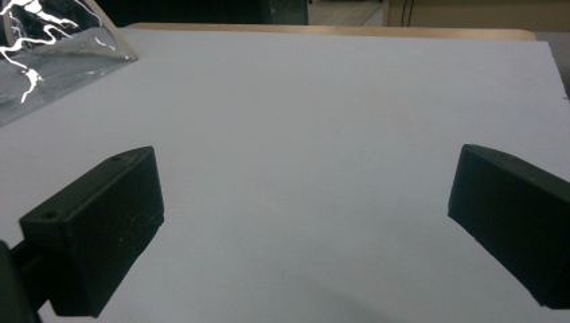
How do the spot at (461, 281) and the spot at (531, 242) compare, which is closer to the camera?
The spot at (531, 242)
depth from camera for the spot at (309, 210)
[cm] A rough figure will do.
18 cm
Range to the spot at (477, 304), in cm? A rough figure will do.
13 cm
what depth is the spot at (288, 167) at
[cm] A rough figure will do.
21 cm
